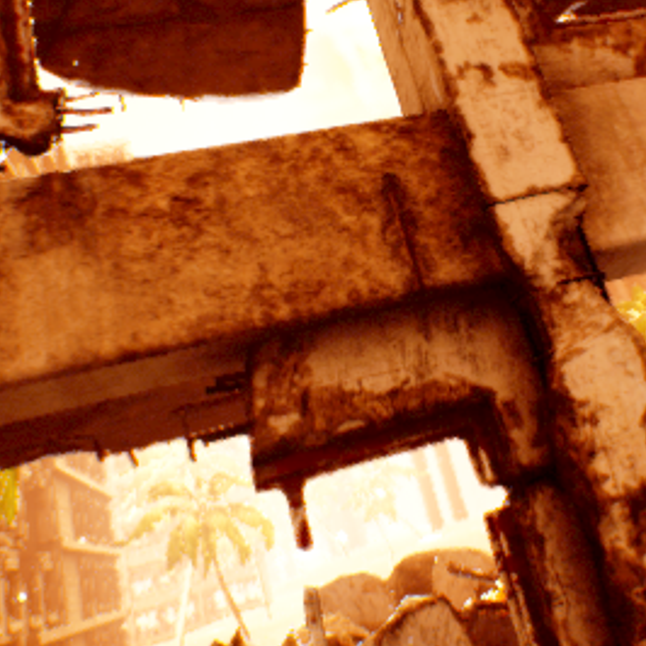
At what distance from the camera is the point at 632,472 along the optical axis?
241 centimetres

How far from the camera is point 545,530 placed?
251cm

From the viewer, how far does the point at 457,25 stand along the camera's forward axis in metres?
2.83

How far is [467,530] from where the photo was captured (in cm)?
7420

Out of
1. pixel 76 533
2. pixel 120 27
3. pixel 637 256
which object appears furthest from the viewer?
pixel 76 533

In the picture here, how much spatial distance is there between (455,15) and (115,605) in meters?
47.2

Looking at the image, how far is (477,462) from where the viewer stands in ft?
8.66

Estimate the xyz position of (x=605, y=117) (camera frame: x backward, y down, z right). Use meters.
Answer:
(-2.85, -0.80, 1.11)

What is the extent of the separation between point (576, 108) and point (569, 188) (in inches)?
16.0

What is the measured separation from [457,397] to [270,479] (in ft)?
2.13

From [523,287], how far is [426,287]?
1.10ft

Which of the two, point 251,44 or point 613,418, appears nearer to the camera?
point 613,418

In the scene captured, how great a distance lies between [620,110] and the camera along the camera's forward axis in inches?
113

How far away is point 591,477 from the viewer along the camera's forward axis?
2399mm

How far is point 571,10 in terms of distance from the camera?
6888 mm

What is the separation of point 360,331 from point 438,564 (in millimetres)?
15875

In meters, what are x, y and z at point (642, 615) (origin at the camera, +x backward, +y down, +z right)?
(-2.35, 0.83, 0.94)

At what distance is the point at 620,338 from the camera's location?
8.29 ft

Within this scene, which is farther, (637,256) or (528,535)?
(637,256)

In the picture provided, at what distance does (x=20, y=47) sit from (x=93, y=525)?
42.8 m

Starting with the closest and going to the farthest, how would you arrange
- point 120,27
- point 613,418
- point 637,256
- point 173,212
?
point 613,418
point 173,212
point 637,256
point 120,27

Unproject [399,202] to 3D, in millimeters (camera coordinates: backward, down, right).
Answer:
(-2684, -433, 277)

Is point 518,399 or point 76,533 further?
point 76,533
